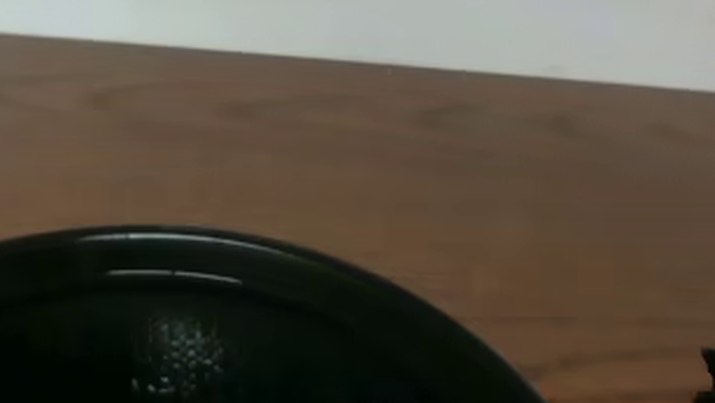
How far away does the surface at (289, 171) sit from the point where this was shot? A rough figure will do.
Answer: It's roughly 18 in from the lens.
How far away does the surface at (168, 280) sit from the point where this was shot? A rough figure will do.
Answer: It's roughly 14 in from the lens.
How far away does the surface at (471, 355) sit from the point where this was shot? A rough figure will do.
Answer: It's roughly 13 in from the lens.
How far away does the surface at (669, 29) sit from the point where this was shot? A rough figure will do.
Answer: It's roughly 23 in from the lens.
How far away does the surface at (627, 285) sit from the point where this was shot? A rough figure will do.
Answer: It's roughly 16 in from the lens.
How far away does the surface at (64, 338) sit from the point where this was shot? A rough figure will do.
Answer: It's roughly 13 in from the lens.
